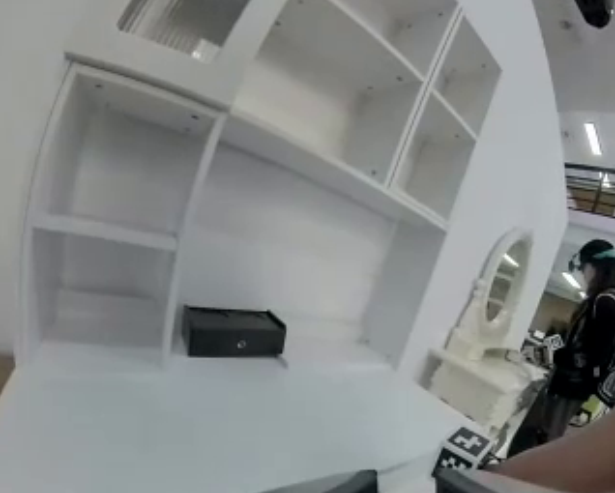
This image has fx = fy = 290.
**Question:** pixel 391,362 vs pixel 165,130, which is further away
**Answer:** pixel 391,362

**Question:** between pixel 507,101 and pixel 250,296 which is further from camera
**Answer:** pixel 507,101

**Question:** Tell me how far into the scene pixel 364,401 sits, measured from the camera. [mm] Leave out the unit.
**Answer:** 597

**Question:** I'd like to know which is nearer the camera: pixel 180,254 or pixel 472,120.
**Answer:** pixel 180,254

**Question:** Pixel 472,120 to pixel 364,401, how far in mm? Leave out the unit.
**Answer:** 886

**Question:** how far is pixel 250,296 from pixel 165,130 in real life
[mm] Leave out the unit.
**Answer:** 453

